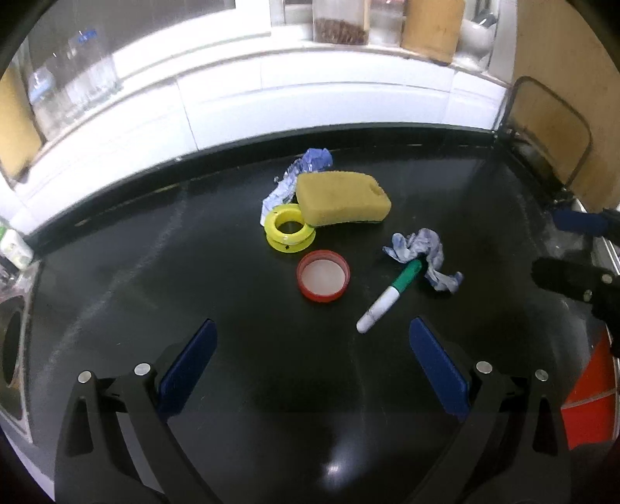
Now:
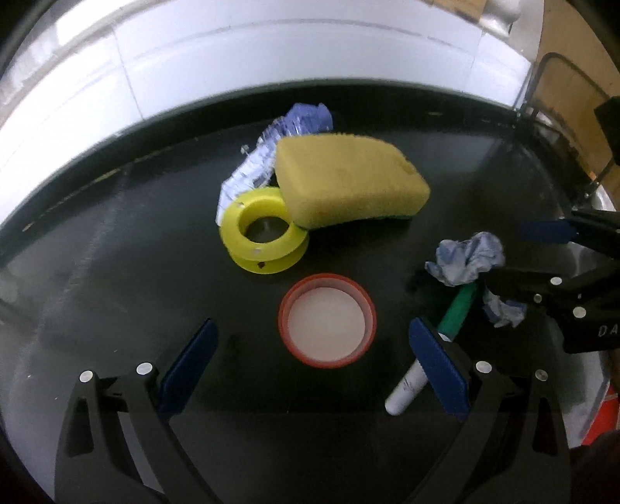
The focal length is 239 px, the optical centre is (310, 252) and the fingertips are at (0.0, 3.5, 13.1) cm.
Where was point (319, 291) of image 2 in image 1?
[319, 261]
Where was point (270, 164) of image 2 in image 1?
[292, 189]
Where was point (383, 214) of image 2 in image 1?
[359, 219]
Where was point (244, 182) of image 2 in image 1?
[276, 199]
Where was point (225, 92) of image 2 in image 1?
[259, 135]
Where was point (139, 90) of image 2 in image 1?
[196, 129]
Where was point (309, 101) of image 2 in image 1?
[318, 145]
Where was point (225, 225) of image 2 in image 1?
[266, 224]
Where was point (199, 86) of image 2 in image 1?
[241, 130]
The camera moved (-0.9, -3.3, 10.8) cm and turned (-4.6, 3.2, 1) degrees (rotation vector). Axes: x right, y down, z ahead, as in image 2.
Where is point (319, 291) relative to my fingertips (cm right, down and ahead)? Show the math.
Match in image 1: (319, 261)
Lens distortion: small
Corrected for the turn = (319, 261) rotated by (4.6, -3.2, -1) degrees = (306, 242)
Parallax in y = 242 − 291 = -49 px
Pixels from centre = 242 − 252 = -10 px
Depth = (focal length × move down − pixels from centre × move ahead) / parallax = (239 × (-3.3) − (-10) × 10.8) / (-49) = (-788.7 − (-108)) / (-49) = -680.7 / (-49) = 13.9 cm
Right of the camera = (x − centre x) × depth / focal length = (319 − 310) × 13.9 / 239 = 0.5 cm
Down from the camera = (y − centre y) × depth / focal length = (291 − 252) × 13.9 / 239 = 2.3 cm
From the fingertips = (right, down, depth) − fingertips = (0.5, 2.3, 13.9) − (0.0, 3.5, 13.1) = (0.5, -1.2, 0.8) cm
Would closing now pinch that exact spot? maybe
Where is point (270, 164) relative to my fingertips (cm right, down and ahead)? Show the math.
Match in image 1: (292, 189)
Lens distortion: small
Corrected for the turn = (292, 189) rotated by (4.6, -3.2, -1) degrees = (277, 168)
Parallax in x = 277 − 270 = 7 px, too small to triangulate
Estimated depth ≈ 16.6 cm
Right of the camera ≈ -3.0 cm
Down from the camera ≈ -6.5 cm
From the fingertips = (right, down, depth) − fingertips = (-3.0, -6.5, 16.6) − (0.0, 3.5, 13.1) = (-3.0, -10.0, 3.5) cm
Would closing now pinch that exact spot? no
